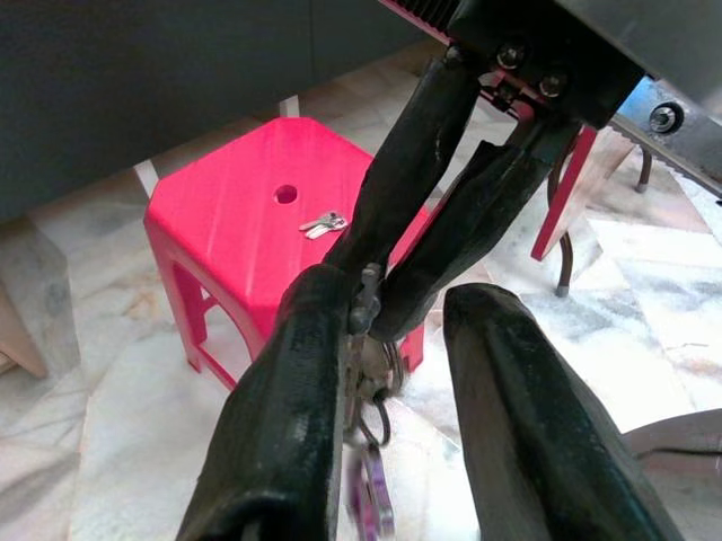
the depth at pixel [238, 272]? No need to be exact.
The camera is 47cm from pixel [238, 272].
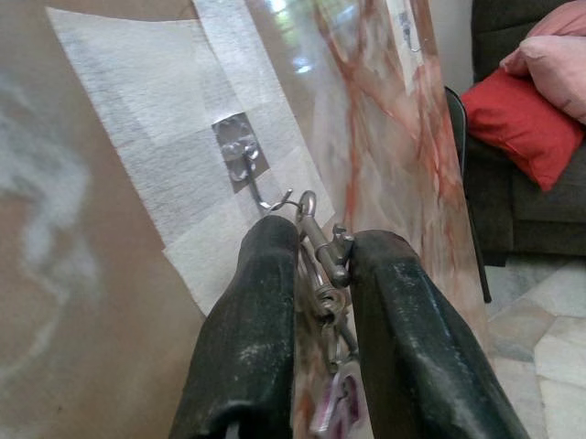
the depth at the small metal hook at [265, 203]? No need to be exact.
The camera is 14cm from the small metal hook at [265, 203].
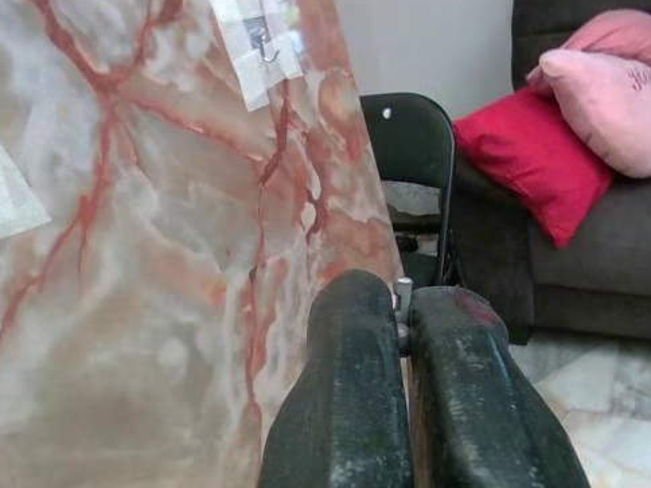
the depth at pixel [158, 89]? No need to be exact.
The camera is 38cm from pixel [158, 89].
